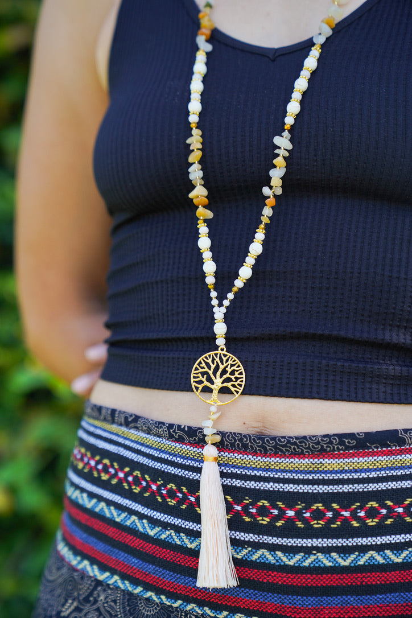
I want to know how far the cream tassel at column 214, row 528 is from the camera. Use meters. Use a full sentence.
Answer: In this image, the depth of the cream tassel at column 214, row 528 is roughly 0.49 m.
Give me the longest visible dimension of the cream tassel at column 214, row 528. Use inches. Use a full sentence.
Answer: End to end, the cream tassel at column 214, row 528 spans about 3 in.
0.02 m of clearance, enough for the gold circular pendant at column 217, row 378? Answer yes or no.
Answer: No.
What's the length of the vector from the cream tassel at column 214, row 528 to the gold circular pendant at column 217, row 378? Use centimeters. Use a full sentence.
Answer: The cream tassel at column 214, row 528 and the gold circular pendant at column 217, row 378 are 9 cm apart.
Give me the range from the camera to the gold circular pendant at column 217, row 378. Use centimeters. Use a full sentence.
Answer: From the lens, the gold circular pendant at column 217, row 378 is about 53 cm away.
